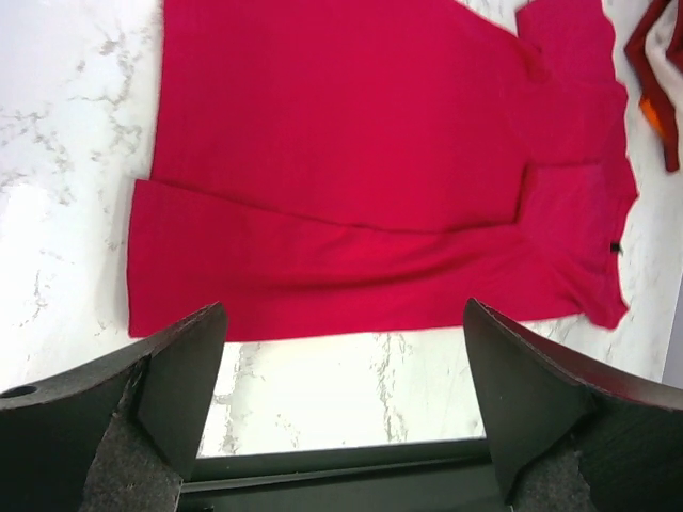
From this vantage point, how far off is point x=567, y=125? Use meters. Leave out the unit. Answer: 0.499
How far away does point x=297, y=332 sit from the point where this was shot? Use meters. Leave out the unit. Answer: 0.346
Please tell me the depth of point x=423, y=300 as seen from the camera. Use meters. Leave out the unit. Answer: 0.412
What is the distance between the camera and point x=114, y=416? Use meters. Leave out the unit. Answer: 0.078
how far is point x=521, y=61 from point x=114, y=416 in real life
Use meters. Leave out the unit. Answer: 0.503
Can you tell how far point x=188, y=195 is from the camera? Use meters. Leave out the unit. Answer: 0.291
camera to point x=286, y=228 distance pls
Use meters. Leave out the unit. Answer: 0.331
